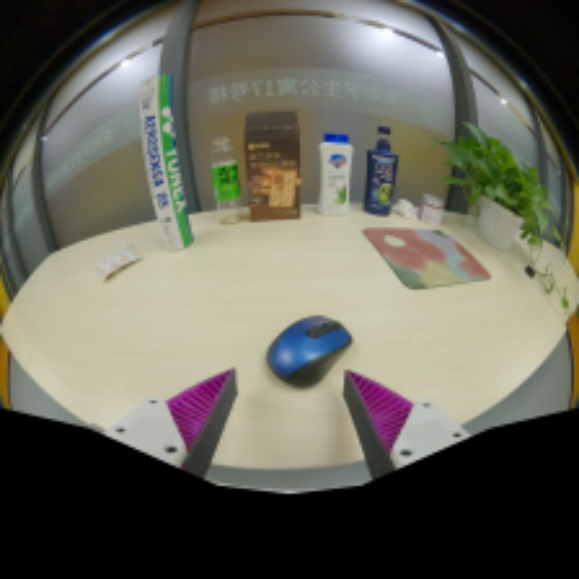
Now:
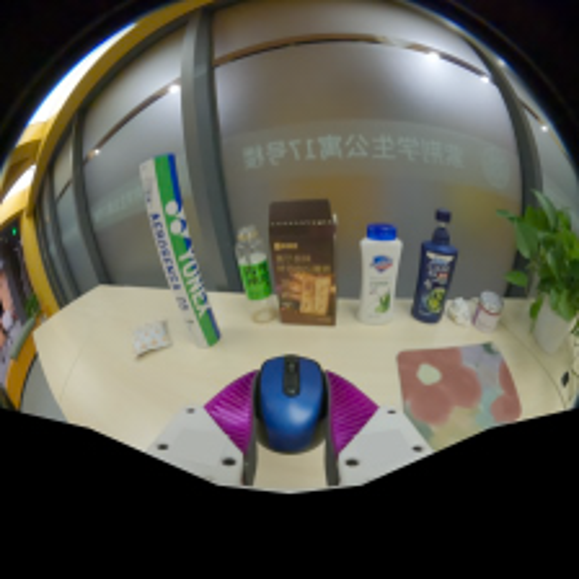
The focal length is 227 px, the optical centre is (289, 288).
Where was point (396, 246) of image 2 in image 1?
[348, 149]
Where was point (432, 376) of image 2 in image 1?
[398, 242]
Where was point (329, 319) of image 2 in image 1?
[295, 211]
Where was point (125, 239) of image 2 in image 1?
[77, 196]
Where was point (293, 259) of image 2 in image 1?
[264, 157]
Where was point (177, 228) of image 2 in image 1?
[167, 129]
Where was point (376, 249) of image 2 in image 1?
[332, 149]
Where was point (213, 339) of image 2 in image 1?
[187, 241]
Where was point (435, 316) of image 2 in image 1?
[386, 209]
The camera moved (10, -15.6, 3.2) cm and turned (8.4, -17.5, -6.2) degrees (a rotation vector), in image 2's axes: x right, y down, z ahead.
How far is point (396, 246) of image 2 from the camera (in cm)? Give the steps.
Same point in image 1: (348, 149)
Lens distortion: too large to triangulate
Depth ≈ 36.7 cm
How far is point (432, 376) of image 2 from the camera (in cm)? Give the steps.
Same point in image 1: (398, 242)
Lens distortion: too large to triangulate
Depth ≈ 30.6 cm
